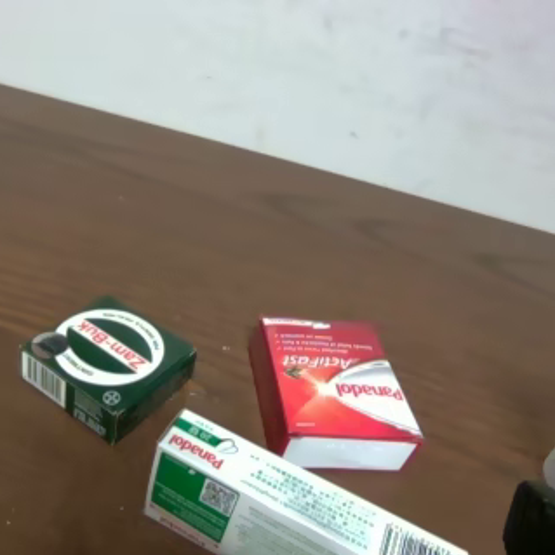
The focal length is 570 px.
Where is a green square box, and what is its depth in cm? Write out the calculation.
Pixel: (106, 364)
Edge pixels: (60, 326), (161, 403)
Size in the image = sqrt((161 - 60)**2 + (403 - 326)**2) = 127 px
Actual size ~ 6.5 cm
Depth = focal length * actual size / size in the image = 570 * 6.5 / 127 = 29.2 cm
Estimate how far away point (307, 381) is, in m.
0.292
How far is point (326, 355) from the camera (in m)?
0.311
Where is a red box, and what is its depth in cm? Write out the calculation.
Pixel: (334, 409)
Edge pixels: (258, 394), (402, 394)
Size in the image = 402 - 258 = 144 px
Actual size ~ 7.6 cm
Depth = focal length * actual size / size in the image = 570 * 7.6 / 144 = 30.1 cm
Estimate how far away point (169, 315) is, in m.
0.359
